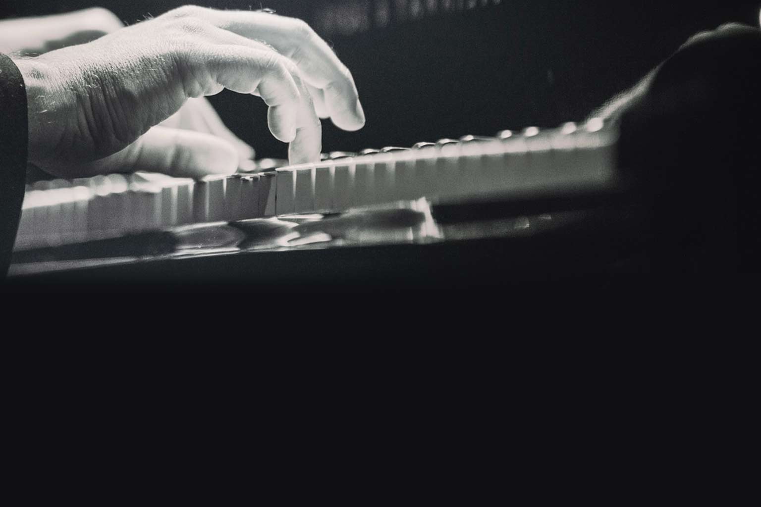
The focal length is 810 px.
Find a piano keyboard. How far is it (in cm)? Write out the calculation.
Pixel: (326, 182)
Opposite edges: (20, 224), (613, 150)
Size in pixels = √((613 - 20)² + (224 - 150)²) = 598 px
Physical size ≈ 33.0 cm
Distance = focal length × physical size / size in pixels = 810 × 33.0 / 598 = 44.7 cm
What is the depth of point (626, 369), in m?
0.431
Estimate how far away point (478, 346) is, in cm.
44.2
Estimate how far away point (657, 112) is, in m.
0.417
